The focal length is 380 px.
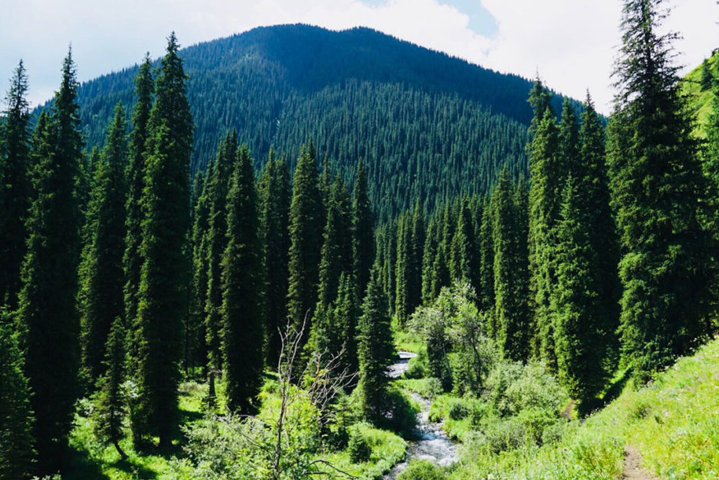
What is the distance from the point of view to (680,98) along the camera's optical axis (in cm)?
1955

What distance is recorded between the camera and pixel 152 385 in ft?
82.5

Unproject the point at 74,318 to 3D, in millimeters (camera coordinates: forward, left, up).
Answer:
(24216, 18000, -4974)

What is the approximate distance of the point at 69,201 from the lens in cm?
2509

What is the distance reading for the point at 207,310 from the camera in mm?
44546

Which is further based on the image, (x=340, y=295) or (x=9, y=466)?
(x=340, y=295)

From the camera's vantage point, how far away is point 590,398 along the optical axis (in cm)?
2548

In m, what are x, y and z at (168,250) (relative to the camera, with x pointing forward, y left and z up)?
(26.90, 13.40, -0.79)

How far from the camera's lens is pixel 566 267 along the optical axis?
91.5ft

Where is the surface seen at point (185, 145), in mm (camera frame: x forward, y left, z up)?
(30008, 13643, 7369)

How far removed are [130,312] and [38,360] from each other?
6212 millimetres

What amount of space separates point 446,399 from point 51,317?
117 ft

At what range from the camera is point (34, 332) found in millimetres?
22661

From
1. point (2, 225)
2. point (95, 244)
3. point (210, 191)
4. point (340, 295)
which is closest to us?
point (2, 225)

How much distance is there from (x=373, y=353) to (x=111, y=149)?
31271mm

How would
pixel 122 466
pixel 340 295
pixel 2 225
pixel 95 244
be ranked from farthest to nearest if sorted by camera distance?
pixel 340 295 → pixel 95 244 → pixel 2 225 → pixel 122 466

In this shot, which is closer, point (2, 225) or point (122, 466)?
point (122, 466)

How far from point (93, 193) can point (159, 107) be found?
1380 cm

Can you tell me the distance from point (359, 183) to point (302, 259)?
23601 millimetres

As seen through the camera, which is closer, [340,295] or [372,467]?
[372,467]

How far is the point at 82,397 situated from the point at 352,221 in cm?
4607

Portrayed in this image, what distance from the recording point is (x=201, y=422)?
25038mm

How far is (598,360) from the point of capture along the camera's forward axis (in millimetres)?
25737
